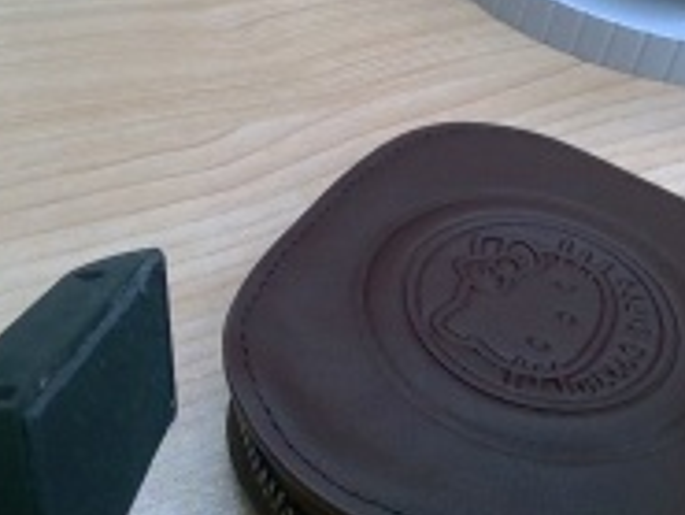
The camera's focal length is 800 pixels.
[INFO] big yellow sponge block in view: False
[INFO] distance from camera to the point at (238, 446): 143 mm
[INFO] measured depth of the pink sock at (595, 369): Can't see any pink sock
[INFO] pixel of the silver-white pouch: Not in frame
